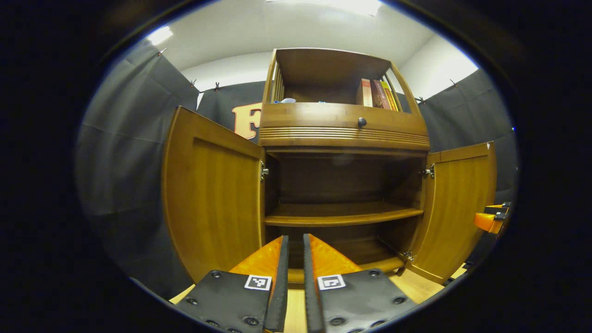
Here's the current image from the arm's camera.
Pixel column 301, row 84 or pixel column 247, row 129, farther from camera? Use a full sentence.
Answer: Of pixel column 301, row 84 and pixel column 247, row 129, the camera is farther from pixel column 247, row 129.
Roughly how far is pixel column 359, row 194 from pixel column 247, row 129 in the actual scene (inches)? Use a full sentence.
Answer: The straight-line distance between pixel column 359, row 194 and pixel column 247, row 129 is 32 inches.
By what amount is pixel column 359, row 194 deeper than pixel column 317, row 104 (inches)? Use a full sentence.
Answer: The difference in camera distance, pixel column 359, row 194 minus pixel column 317, row 104, is 12 inches.
